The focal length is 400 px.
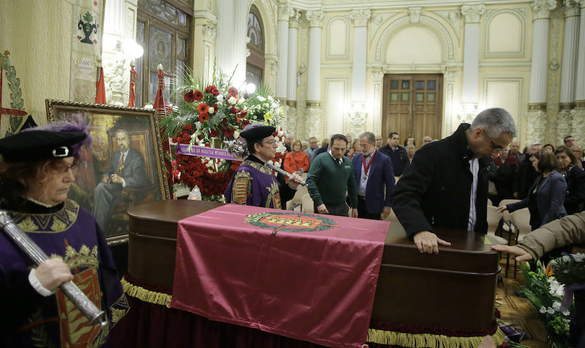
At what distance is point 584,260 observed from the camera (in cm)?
168

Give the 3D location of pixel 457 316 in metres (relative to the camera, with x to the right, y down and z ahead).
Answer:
(0.74, 0.64, 1.79)

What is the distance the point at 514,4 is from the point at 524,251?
1368 centimetres

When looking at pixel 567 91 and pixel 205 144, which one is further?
pixel 567 91

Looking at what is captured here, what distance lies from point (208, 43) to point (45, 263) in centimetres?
799

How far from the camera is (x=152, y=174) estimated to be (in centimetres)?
300

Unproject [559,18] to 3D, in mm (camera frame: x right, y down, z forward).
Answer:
(8375, -4874, 12516)

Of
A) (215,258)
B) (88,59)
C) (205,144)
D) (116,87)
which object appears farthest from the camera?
(116,87)

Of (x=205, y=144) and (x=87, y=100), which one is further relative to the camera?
(x=205, y=144)

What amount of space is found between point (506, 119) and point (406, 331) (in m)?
1.21

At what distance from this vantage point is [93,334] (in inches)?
60.9

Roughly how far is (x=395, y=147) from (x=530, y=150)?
270cm

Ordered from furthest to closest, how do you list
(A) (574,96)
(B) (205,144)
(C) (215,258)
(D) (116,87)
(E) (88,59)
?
(A) (574,96) → (D) (116,87) → (B) (205,144) → (E) (88,59) → (C) (215,258)

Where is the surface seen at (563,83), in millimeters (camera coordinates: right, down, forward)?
(8382, -2807, 12375)

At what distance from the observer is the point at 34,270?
1206 mm

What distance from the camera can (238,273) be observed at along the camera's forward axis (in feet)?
6.72

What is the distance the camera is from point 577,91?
38.8 ft

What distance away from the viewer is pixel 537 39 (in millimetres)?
12523

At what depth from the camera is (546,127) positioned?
12836 mm

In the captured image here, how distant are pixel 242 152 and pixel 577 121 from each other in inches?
491

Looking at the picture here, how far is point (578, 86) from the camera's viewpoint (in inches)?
465

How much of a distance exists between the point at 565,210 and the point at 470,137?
3021mm

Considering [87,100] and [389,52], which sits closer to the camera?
[87,100]
